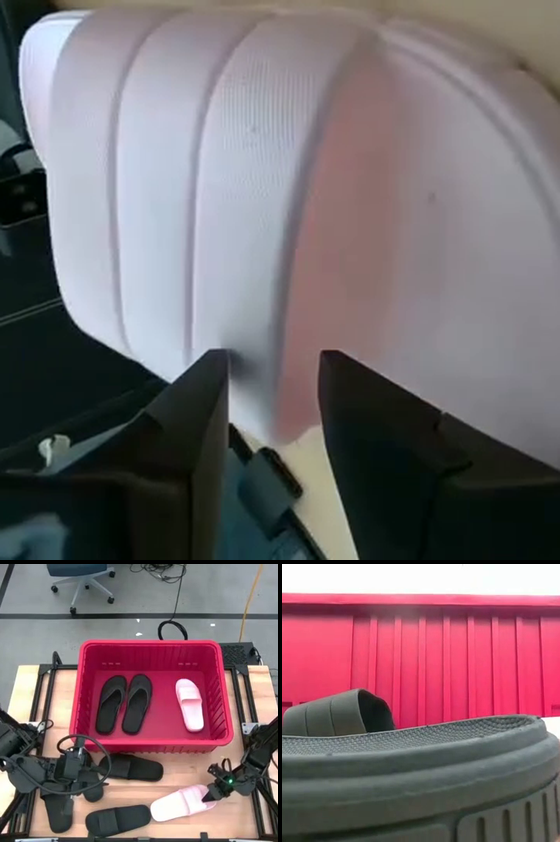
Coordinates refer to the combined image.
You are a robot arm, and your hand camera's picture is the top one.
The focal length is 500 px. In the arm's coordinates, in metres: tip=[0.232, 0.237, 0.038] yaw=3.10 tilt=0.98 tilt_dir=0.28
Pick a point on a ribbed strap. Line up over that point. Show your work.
Ribbed strap: pixel (259, 374)
Going straight down, the gripper lands at: (272, 368)
Gap right in the image ≈ 0.001 m
Gap up in the image ≈ 0.002 m
Image right, in the arm's axes = (cos(yaw), sin(yaw)) = (cos(3.10), sin(3.10)) = (-0.999, 0.042)
Image up, in the arm's axes = (-sin(yaw), cos(yaw)) = (-0.042, -0.999)
Move = gap right * image right + gap up * image up = 0.001 * (-0.999, 0.042) + 0.002 * (-0.042, -0.999) = (-0.001, -0.002) m
Target = tip + move = (0.232, 0.237) + (-0.001, -0.002) = (0.231, 0.235) m
Length of the move = sqrt((-0.001)^2 + (-0.002)^2) = 0.002 m
Lined up already (within 0.02 m)? 0.002 < 0.02, so yes
